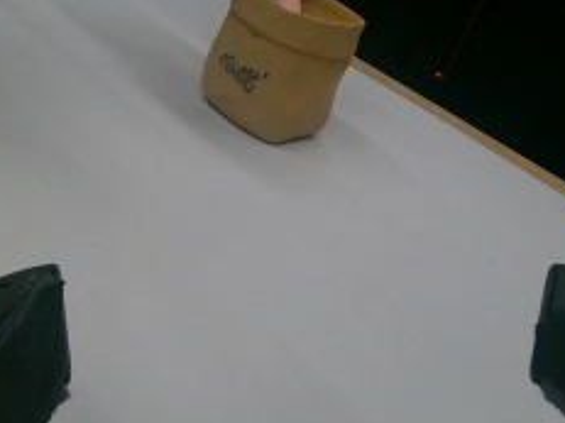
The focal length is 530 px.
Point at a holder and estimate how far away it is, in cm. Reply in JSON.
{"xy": [277, 62], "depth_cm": 29.6}
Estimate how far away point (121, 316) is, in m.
0.187
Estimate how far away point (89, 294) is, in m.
0.190
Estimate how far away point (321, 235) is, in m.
0.264
